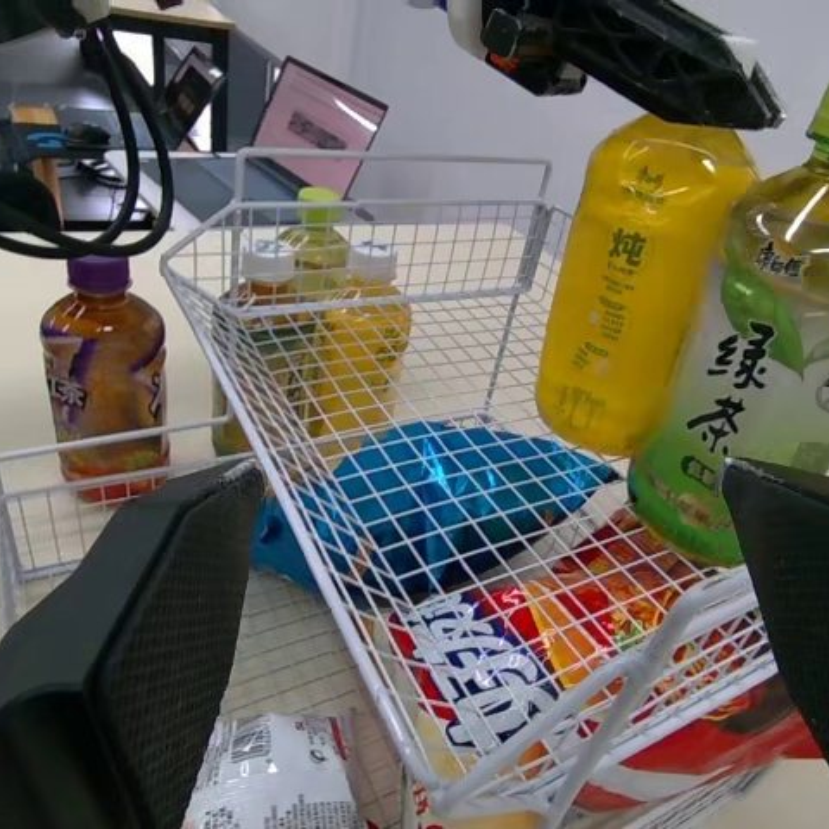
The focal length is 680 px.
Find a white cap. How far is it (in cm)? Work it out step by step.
Location: (370, 263)
Opposite edges: (348, 259), (396, 265)
Span in pixels = sqrt((396 - 348)**2 + (265 - 259)**2) = 48 px
Real span ~ 2.8 cm
Distance from the camera = focal length * real span / span in pixels = 680 * 2.8 / 48 = 39.7 cm
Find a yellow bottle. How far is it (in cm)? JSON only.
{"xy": [662, 185], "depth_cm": 22.2}
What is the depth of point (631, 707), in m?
0.146
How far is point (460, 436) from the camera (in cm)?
33.3
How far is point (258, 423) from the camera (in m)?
0.209
